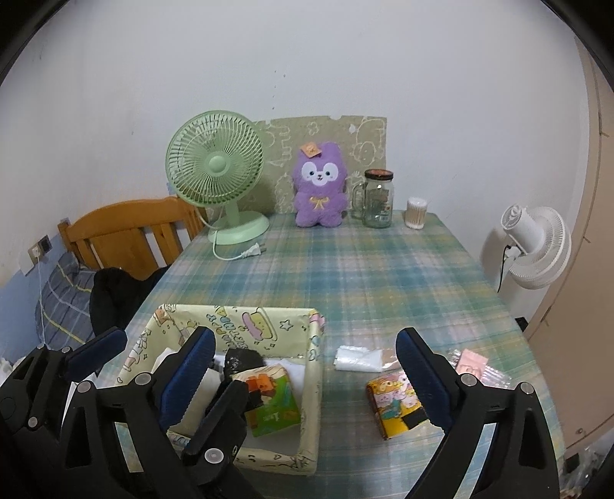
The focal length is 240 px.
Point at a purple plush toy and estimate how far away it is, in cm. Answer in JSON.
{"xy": [318, 177], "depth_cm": 55.2}
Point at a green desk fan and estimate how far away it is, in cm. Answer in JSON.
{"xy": [214, 156], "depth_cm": 40.8}
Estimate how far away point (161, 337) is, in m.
0.24
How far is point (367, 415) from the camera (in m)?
0.22
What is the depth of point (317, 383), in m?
0.17
